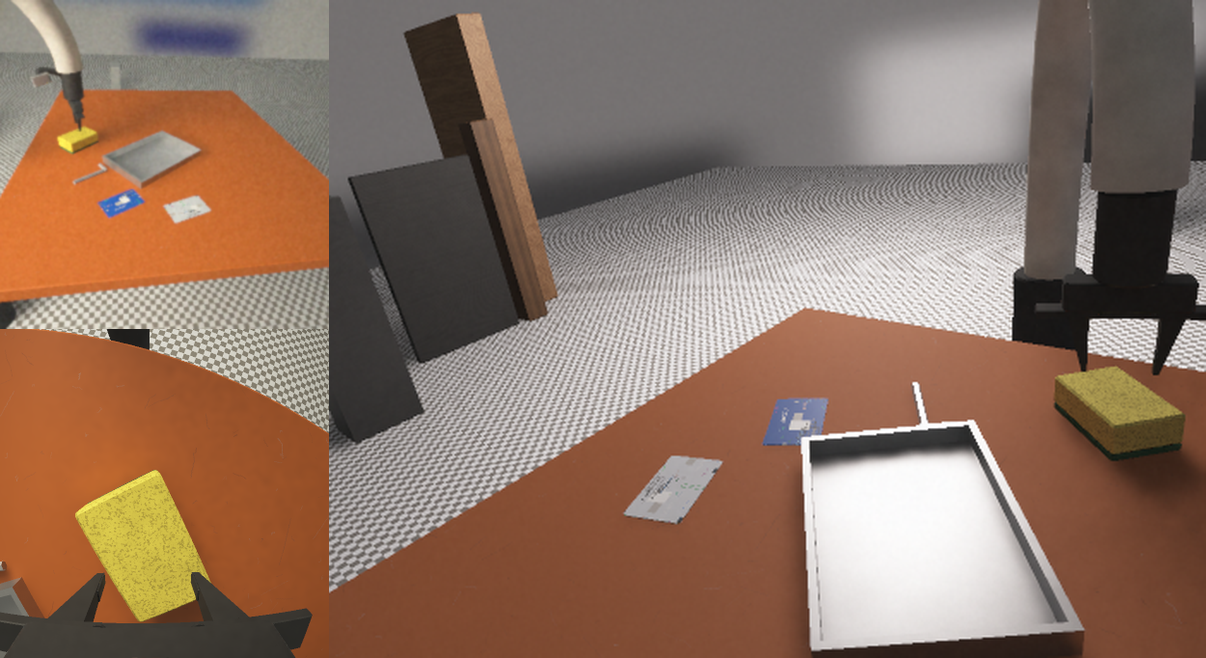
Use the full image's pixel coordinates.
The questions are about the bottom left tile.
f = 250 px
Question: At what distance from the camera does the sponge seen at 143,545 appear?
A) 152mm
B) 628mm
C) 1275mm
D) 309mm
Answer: A) 152mm

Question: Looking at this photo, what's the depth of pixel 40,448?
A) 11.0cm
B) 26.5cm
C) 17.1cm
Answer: C) 17.1cm

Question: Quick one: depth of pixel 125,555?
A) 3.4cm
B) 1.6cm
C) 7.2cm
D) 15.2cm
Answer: D) 15.2cm

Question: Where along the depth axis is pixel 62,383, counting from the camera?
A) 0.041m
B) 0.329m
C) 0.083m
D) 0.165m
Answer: D) 0.165m

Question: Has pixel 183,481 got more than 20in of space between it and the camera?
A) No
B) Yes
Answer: A) No

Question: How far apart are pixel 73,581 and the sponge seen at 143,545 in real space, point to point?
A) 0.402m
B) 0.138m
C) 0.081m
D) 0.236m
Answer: C) 0.081m

